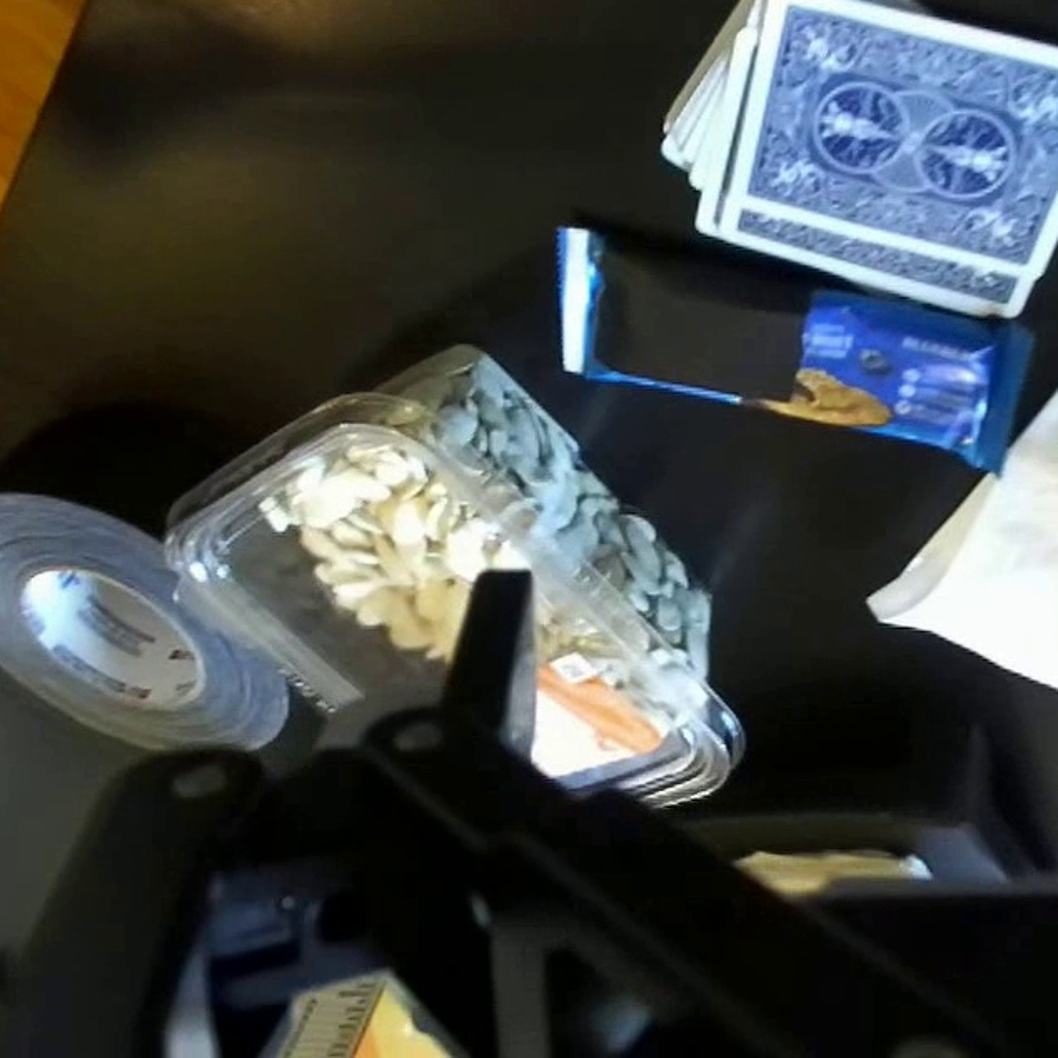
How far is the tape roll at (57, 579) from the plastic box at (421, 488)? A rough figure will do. Somewhere around 0.21 meters.
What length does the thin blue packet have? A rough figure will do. My estimate is 0.14 meters.
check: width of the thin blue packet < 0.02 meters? No
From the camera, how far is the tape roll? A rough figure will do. Its depth is about 0.49 meters.
